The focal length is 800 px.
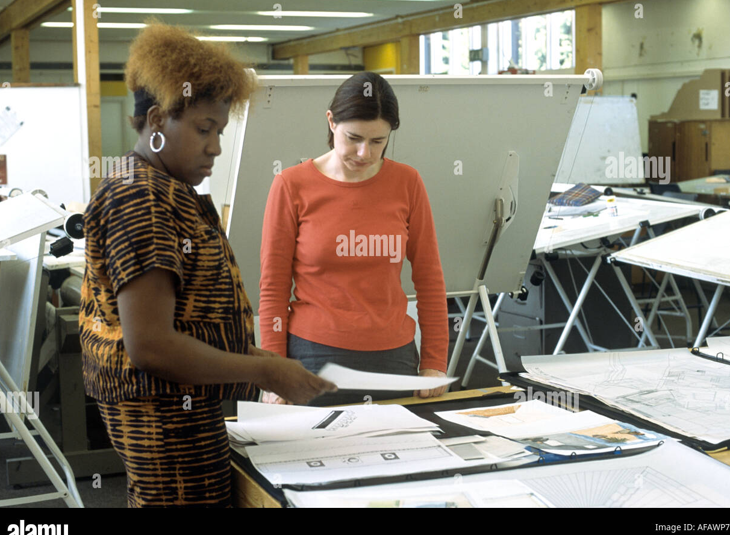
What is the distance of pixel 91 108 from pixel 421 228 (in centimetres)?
549

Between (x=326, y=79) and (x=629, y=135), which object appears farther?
(x=629, y=135)

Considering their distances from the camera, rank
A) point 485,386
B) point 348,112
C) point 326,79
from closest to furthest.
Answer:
point 348,112 < point 326,79 < point 485,386

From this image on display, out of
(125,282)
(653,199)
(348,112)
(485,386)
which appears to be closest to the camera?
(125,282)

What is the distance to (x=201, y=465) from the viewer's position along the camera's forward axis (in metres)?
1.05

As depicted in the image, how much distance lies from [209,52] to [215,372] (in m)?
0.41

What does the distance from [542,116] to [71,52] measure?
571 inches

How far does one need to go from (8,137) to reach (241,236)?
4.69 m

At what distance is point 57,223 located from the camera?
2.20 m

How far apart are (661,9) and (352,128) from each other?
10.3 meters

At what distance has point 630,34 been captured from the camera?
443 inches

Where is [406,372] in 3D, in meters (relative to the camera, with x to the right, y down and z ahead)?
(0.09, 0.24, 1.79)

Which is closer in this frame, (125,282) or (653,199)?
(125,282)

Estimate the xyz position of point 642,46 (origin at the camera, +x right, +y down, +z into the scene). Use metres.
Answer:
(3.86, -3.07, 11.07)

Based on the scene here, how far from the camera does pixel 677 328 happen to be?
589 cm

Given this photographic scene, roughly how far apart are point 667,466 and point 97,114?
6.28 m

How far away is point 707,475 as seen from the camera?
3.70 ft

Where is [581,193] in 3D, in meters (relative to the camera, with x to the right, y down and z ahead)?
(1.32, -0.45, 4.87)

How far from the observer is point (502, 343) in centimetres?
488

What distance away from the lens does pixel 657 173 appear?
9105 mm

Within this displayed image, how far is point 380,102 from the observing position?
5.53 ft

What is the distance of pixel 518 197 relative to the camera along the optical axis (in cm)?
261

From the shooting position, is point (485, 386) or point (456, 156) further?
point (485, 386)
